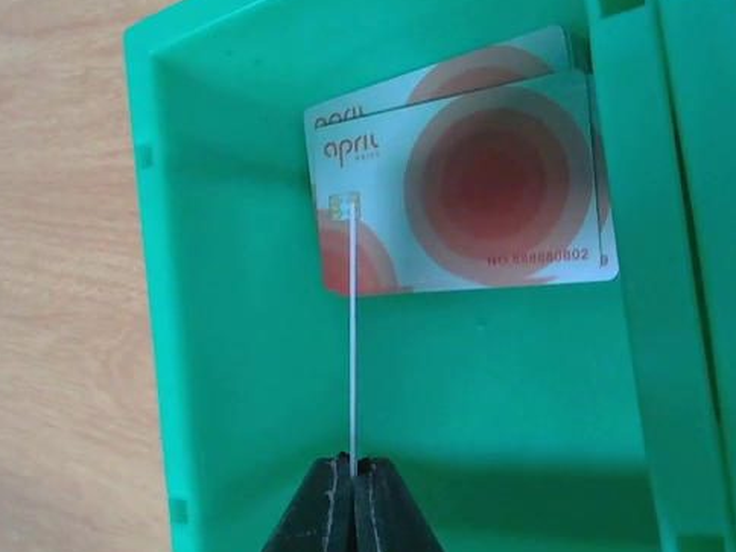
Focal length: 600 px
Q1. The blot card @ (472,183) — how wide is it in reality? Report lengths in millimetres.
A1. About 55mm across.

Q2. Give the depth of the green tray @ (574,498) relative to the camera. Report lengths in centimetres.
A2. The green tray @ (574,498) sits about 17.4cm away.

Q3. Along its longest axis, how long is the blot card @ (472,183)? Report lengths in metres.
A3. Approximately 0.085m.

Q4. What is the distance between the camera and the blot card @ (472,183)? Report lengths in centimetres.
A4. The depth is 17.0cm.

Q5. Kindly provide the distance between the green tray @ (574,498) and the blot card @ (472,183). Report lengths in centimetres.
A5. They're about 9.6cm apart.

